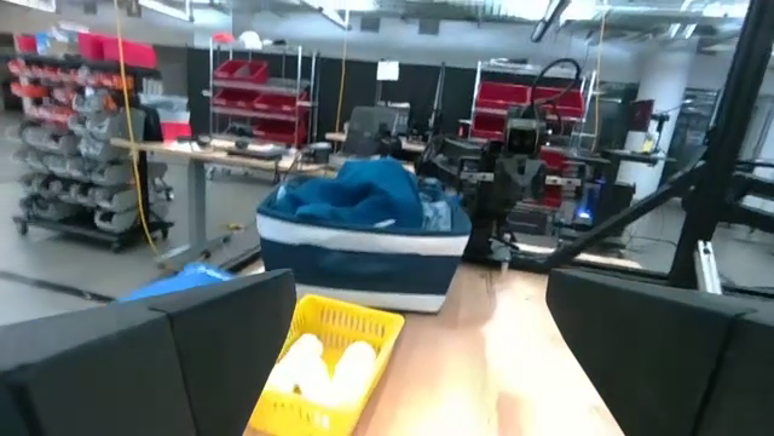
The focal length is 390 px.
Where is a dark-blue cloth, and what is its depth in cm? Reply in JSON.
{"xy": [369, 195], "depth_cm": 52.4}
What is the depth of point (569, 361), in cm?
46.7
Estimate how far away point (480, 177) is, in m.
0.613
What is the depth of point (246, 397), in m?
0.086
